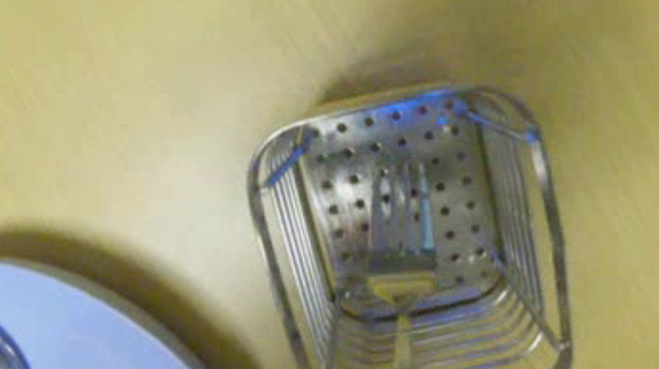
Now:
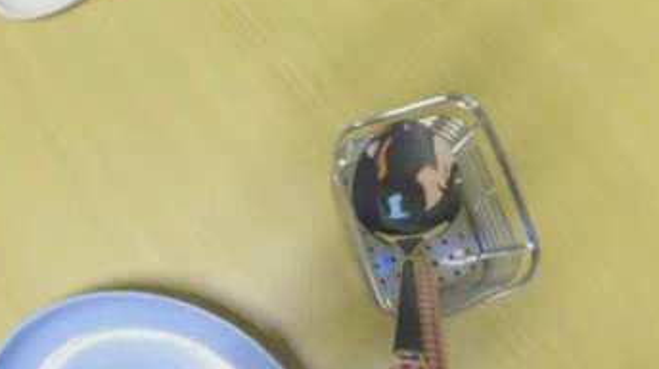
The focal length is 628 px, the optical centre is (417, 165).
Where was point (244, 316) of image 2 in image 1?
[159, 283]
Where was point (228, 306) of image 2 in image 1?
[141, 269]
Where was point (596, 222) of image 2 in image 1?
[657, 216]
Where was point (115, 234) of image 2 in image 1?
[9, 165]
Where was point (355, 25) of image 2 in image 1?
out of view
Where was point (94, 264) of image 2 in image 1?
out of view
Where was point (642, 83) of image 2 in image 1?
out of view
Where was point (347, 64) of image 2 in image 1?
out of view
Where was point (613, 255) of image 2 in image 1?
out of view
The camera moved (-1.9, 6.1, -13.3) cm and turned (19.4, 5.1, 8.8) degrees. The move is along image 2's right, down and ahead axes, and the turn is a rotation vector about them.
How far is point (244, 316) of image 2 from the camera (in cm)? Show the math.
Match in image 1: (159, 283)
Lens distortion: too large to triangulate
Depth by eye ≈ 34.6 cm
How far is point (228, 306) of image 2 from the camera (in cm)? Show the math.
Match in image 1: (141, 269)
Lens distortion: too large to triangulate
Depth by eye ≈ 34.5 cm
